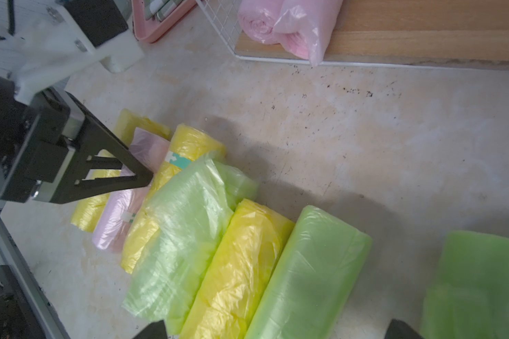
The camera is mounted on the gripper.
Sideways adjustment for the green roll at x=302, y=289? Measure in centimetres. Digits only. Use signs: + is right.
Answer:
1.4
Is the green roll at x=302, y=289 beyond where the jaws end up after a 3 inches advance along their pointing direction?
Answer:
Nope.
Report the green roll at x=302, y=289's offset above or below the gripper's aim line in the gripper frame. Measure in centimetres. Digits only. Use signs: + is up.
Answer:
-2.2
